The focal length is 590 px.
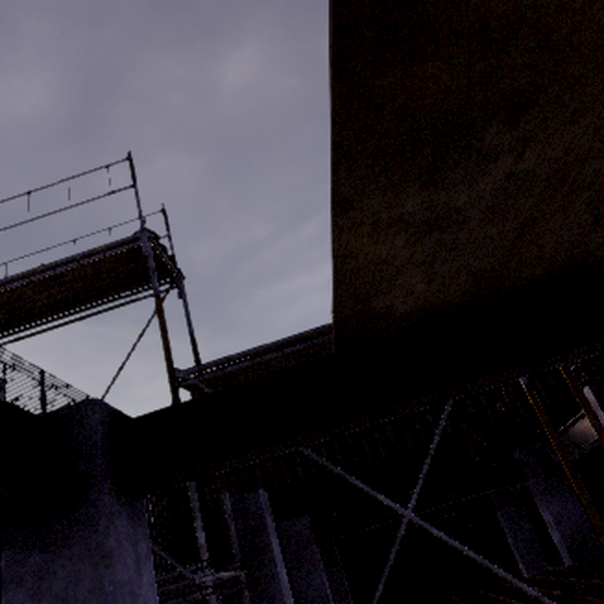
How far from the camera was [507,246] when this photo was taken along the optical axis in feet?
9.50

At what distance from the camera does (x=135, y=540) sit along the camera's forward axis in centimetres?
358

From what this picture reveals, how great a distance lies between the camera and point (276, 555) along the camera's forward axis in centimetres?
799

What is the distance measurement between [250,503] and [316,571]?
5068mm

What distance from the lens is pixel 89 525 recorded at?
3.28 metres

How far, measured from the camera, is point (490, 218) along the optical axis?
2568mm

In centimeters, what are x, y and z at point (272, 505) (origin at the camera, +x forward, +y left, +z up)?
(2244, 118, -695)

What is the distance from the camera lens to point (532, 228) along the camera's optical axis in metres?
2.79

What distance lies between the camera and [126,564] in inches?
133

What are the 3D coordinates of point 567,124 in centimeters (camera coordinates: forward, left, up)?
(207, -92, 63)

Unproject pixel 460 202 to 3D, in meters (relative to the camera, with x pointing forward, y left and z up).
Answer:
(2.36, -0.62, 0.41)

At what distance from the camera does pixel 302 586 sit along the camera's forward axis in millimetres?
12356

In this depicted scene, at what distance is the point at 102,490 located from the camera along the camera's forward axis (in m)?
3.33

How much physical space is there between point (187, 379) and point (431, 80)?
6006mm
